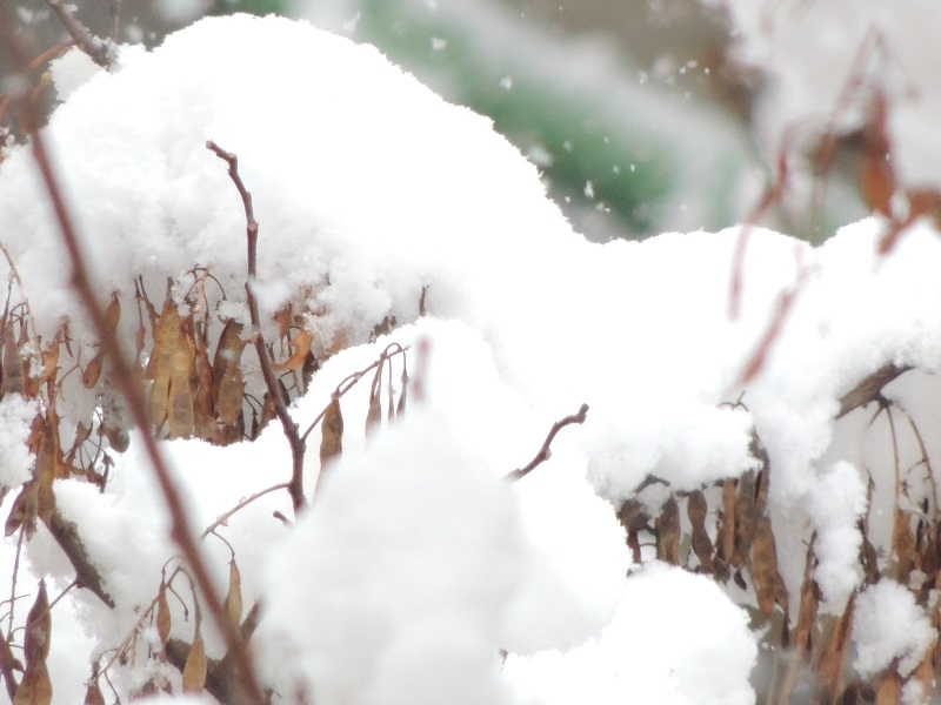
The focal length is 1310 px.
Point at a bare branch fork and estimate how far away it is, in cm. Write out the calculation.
Location: (259, 337)
Endpoints: (209, 140), (301, 507)
Span in pixels = sqrt((301 - 209)^2 + (507 - 140)^2) = 378 px
True span ≈ 17.1 cm
Distance = focal length * true span / span in pixels = 1310 * 17.1 / 378 = 59.3 cm
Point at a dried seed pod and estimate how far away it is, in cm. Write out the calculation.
Location: (766, 568)
Endpoints: (762, 517), (768, 615)
Span in pixels = sqrt((768 - 762)^2 + (615 - 517)^2) = 98 px
True span ≈ 6.4 cm
Distance = focal length * true span / span in pixels = 1310 * 6.4 / 98 = 85.6 cm
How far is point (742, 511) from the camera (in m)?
0.859
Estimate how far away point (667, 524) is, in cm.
87.2
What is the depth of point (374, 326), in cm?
82.3
